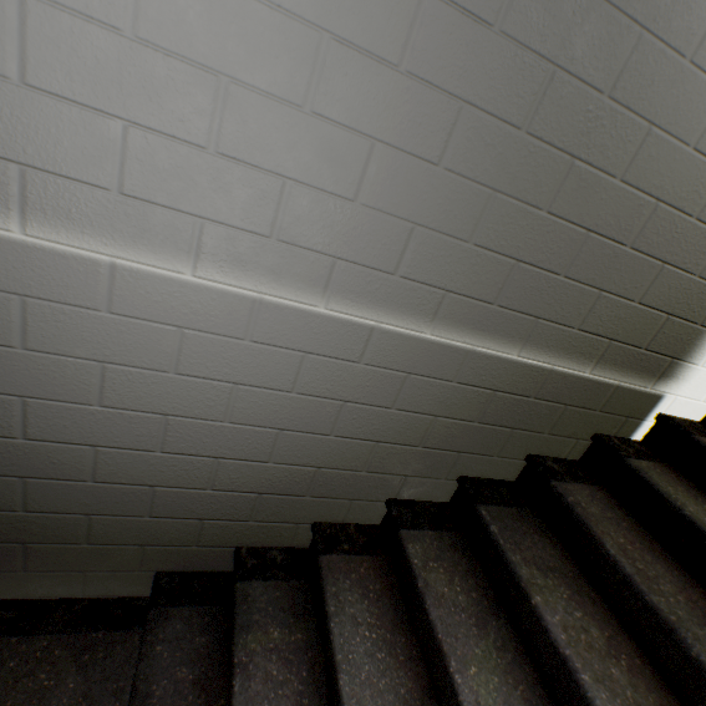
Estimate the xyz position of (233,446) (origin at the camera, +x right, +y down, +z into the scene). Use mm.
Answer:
(-441, 347, 1466)

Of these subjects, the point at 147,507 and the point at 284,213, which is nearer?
the point at 284,213

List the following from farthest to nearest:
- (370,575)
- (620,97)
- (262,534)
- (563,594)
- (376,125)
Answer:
(262,534) > (370,575) > (563,594) > (620,97) > (376,125)

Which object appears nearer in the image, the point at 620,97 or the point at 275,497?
the point at 620,97

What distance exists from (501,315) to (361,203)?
664mm

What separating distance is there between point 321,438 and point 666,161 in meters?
1.51

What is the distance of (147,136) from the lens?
0.97 meters

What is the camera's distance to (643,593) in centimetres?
131

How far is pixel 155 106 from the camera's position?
0.94 meters

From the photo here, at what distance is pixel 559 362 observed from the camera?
1633 mm

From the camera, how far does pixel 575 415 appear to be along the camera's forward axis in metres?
1.82

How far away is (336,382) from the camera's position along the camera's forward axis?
143 centimetres

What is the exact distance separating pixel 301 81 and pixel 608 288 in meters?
1.27

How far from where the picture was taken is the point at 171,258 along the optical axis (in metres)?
1.11

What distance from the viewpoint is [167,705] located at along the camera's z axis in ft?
4.35

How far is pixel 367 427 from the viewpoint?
1570 millimetres

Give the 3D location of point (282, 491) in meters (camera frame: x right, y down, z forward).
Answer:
(-0.29, 0.57, 1.63)

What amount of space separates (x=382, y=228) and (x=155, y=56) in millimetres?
675

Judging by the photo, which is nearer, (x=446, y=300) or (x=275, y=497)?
(x=446, y=300)

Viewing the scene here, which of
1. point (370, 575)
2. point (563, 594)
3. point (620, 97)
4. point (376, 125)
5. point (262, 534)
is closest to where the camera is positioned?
point (376, 125)

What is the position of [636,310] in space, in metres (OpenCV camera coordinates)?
(1.13, -0.17, 1.59)

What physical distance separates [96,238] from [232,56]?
0.56 metres

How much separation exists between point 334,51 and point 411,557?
1.66 metres
